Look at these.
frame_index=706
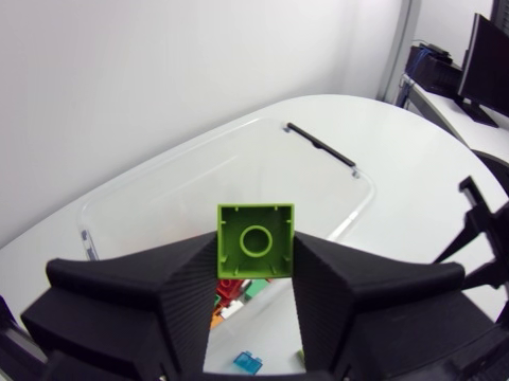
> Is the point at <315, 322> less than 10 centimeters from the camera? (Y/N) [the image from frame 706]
Y
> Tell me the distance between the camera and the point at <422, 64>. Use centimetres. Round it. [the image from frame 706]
From where the picture was taken, the point at <422, 64> is about 92 centimeters away.
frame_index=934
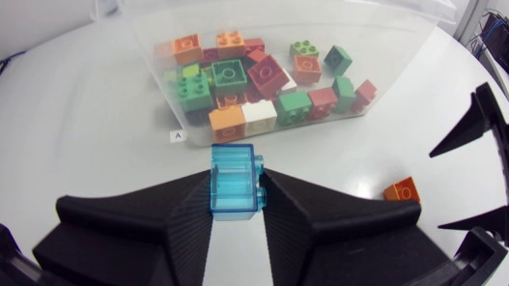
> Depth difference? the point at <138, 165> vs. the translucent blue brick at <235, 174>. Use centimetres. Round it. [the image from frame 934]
Depth-wise, the point at <138, 165> exceeds the translucent blue brick at <235, 174> by 11 centimeters.
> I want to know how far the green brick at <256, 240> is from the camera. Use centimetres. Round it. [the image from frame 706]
The z-distance from the camera to the green brick at <256, 240> is 10 centimeters.
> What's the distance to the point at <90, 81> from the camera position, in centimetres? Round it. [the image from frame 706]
The point at <90, 81> appears at a camera distance of 33 centimeters.
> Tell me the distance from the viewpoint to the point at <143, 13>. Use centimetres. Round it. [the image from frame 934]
The depth of the point at <143, 13> is 7 centimeters.
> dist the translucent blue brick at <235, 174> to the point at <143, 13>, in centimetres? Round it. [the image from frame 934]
Between the translucent blue brick at <235, 174> and the point at <143, 13>, the distance is 8 centimeters.
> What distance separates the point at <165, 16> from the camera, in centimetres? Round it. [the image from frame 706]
The distance from the camera to the point at <165, 16> is 34 centimeters.
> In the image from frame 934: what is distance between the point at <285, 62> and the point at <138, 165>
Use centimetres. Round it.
Between the point at <285, 62> and the point at <138, 165>, the distance is 18 centimeters.
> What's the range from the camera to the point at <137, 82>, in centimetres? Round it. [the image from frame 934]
Relative to the camera, the point at <137, 82> sits at a depth of 26 centimeters.
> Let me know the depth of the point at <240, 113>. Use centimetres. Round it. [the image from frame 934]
From where the picture was taken, the point at <240, 113> is about 18 centimeters away.
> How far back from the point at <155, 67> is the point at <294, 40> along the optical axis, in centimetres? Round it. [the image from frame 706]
Depth-wise, the point at <294, 40> exceeds the point at <155, 67> by 21 centimeters.
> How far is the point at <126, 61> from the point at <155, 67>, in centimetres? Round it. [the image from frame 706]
The vector from the point at <126, 61> to the point at <155, 67> has a length of 6 centimeters.
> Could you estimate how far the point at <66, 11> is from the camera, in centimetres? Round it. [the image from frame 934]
The camera is separated from the point at <66, 11> by 31 centimeters.
